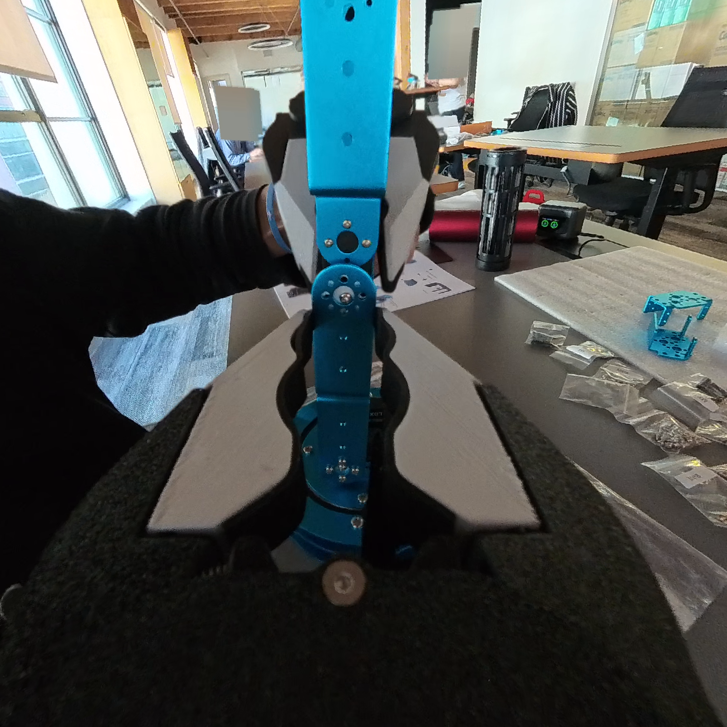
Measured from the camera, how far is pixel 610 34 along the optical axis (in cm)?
407.0

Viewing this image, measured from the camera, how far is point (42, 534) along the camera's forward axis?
0.278m

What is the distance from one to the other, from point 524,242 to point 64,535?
2.613 feet

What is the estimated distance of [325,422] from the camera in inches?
7.14

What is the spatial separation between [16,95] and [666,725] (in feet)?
13.855

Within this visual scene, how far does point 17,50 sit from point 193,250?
3.498 metres

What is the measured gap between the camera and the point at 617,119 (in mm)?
4269

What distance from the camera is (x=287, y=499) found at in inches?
2.80

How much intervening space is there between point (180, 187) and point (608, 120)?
5.211m

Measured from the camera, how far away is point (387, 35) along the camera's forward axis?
0.310 feet

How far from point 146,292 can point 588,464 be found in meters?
0.427

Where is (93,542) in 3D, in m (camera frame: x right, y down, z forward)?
(-0.045, 0.029, 0.060)

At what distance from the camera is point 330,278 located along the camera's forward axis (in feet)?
0.443

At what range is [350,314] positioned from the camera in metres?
0.143

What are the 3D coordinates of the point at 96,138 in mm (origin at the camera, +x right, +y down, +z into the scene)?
(-2888, -2427, 3699)

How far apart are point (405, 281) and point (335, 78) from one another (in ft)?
1.717

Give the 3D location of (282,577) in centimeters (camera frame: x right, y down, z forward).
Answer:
(-1.2, 3.1, 5.4)

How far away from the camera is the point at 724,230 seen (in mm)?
2745
